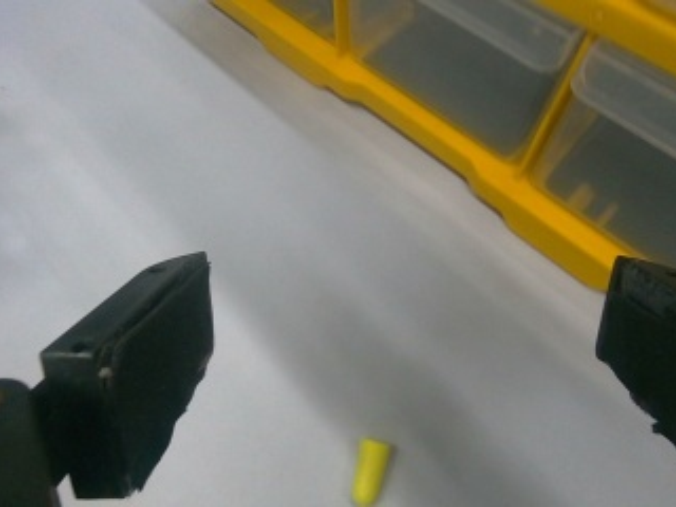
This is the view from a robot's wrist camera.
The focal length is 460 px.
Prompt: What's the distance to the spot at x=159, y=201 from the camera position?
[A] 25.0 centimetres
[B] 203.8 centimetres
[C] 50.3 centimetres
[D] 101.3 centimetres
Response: A

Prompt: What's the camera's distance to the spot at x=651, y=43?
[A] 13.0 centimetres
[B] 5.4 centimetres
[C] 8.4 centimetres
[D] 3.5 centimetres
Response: A

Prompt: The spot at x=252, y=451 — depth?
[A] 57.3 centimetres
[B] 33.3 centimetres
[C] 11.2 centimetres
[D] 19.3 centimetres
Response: D

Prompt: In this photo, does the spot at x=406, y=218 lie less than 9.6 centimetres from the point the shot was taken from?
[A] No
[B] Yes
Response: A

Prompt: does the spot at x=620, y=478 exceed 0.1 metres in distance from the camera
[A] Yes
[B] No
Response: A

